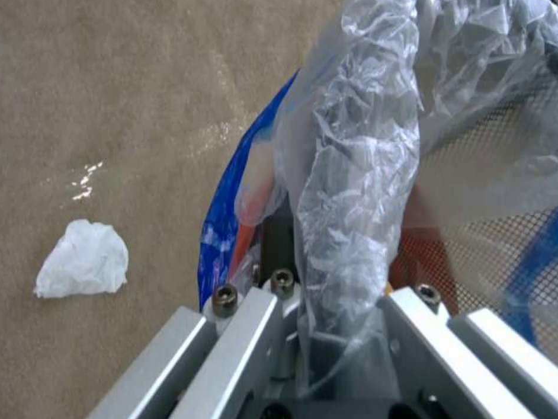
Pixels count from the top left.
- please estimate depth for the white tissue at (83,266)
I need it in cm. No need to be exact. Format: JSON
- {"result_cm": 41}
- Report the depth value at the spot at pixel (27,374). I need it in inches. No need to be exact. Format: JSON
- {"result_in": 14}
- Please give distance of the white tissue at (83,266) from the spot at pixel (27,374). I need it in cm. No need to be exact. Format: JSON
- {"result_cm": 11}
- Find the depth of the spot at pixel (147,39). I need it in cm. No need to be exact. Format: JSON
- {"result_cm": 63}
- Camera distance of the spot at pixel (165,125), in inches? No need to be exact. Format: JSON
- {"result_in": 23}
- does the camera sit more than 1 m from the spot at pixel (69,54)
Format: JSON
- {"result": false}
